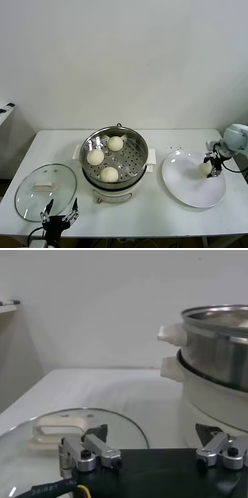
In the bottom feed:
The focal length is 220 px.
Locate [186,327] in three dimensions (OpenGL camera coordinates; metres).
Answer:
(0.091, 0.068, -0.318)

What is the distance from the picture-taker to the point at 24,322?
29.97 inches

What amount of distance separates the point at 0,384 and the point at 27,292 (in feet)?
1.200

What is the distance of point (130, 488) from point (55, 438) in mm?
278

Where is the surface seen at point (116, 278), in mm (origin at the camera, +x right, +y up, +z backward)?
(-20, 283, -666)

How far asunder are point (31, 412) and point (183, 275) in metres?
0.543

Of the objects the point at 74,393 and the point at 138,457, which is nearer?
the point at 138,457

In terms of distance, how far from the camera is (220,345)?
10.19 inches

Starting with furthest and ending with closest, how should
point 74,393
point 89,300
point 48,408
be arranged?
1. point 89,300
2. point 74,393
3. point 48,408

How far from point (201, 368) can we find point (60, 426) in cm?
24.0

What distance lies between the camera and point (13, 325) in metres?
0.770

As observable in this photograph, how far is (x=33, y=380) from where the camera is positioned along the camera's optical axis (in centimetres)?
83.6

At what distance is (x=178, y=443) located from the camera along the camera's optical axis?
0.391 metres

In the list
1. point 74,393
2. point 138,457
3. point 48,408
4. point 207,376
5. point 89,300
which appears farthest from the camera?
point 89,300

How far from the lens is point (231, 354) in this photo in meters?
0.251

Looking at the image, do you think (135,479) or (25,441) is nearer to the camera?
(135,479)

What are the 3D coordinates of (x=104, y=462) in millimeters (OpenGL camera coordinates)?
(-13, -60, -151)

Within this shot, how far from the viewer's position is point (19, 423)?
486 mm

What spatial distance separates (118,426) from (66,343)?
1.382 ft

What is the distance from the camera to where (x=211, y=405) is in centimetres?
29.2

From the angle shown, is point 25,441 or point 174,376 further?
point 25,441

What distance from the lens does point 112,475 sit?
5.54 inches

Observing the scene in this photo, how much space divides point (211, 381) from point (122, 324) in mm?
481
